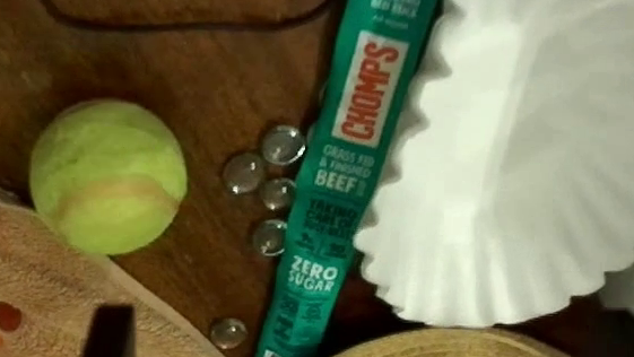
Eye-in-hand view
I'd like to know the distance between the point at 466,122 and the point at 207,77. (Unit: centimetres) Tell me briefly.
The point at 466,122 and the point at 207,77 are 11.3 cm apart.
Is the point at 585,145 further back in the scene than the point at 146,166? True or false?
True
How far from the camera would you say the point at 350,305 is in centimetres? Tell me briefly.
The point at 350,305 sits 42.6 cm from the camera.
Say the depth of the point at 207,77. (Unit: centimetres) Tell me briefly.
In camera coordinates, the point at 207,77 has a depth of 35.7 cm.
